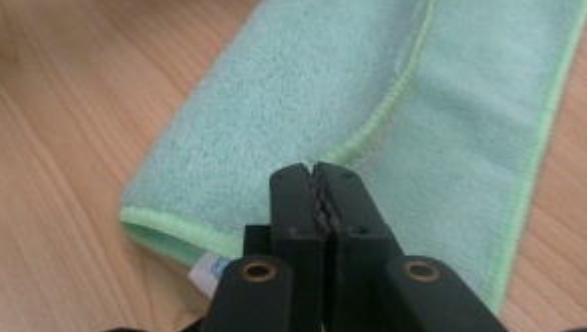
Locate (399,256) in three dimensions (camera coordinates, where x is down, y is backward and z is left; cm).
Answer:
(1.6, -7.6, -1.8)

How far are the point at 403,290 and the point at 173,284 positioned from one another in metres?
0.118

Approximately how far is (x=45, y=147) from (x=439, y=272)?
19.1cm

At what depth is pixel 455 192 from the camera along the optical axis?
181mm

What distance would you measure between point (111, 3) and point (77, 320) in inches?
7.18

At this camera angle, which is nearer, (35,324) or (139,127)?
(35,324)

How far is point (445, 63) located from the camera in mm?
211

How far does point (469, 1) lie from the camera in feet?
0.768

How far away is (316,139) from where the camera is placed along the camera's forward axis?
0.586ft

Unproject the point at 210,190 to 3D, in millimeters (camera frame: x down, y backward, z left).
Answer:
(9, -162, 31)

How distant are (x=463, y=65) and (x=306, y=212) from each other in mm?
158

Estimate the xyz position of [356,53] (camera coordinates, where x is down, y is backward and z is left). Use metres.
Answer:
(-0.052, -0.205, -0.029)

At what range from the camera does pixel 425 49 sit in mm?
215

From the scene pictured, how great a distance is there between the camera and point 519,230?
17.3 centimetres

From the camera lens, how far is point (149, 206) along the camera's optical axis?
0.523 ft

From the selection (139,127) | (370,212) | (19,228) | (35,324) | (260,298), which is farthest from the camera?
(139,127)

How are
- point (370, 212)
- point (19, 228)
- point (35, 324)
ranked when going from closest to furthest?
point (370, 212), point (35, 324), point (19, 228)

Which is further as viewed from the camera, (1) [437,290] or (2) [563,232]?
(2) [563,232]

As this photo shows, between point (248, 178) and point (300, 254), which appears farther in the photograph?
point (248, 178)

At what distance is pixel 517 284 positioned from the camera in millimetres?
162

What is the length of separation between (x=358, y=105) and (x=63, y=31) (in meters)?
0.173

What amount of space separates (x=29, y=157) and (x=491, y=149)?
0.207 metres

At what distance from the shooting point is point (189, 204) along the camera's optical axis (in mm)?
160
